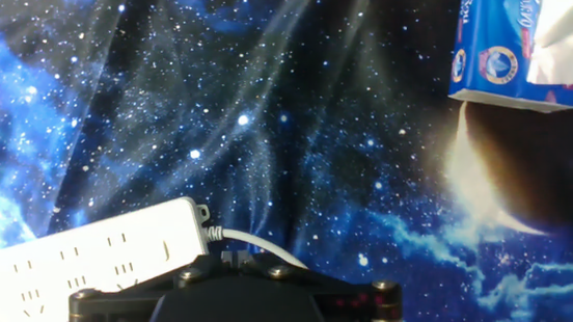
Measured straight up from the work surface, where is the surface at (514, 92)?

3.9 cm

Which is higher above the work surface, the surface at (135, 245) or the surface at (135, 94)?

the surface at (135, 245)

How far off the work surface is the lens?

42.7 cm

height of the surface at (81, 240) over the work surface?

2.6 cm

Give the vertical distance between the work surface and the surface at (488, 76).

4.1 cm

